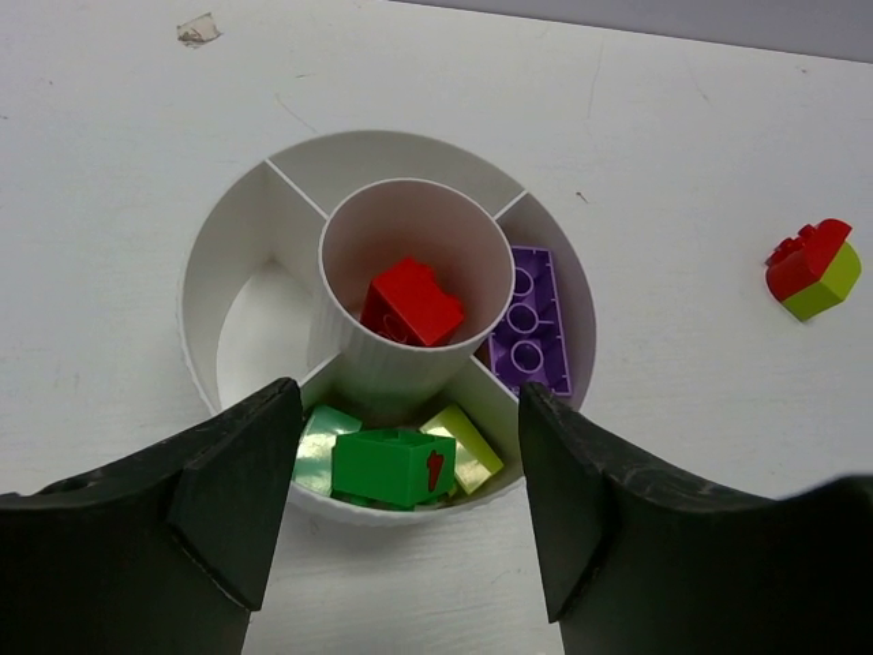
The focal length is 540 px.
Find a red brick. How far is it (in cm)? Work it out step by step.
Location: (412, 300)
Edge pixels: (371, 284), (458, 327)
Size in the image = sqrt((458 - 371)^2 + (327 - 284)^2) = 97 px
True size: about 3.4 cm
Depth = focal length * true size / size in the image = 540 * 3.4 / 97 = 18.9 cm
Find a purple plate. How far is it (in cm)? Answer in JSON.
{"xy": [529, 332], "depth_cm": 20.7}
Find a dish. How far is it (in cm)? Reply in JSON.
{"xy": [218, 273], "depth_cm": 20.8}
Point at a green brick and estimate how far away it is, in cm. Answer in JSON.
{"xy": [389, 464], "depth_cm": 17.5}
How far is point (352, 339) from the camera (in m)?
0.16
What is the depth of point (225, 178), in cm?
29.9
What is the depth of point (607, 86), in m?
0.41
